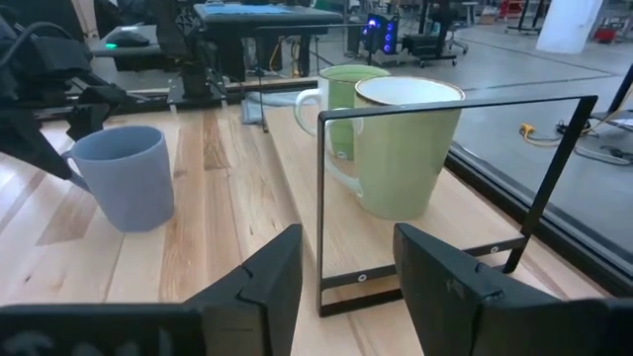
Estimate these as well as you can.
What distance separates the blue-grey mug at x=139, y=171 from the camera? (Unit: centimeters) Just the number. 32.4
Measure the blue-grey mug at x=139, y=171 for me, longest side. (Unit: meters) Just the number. 0.119
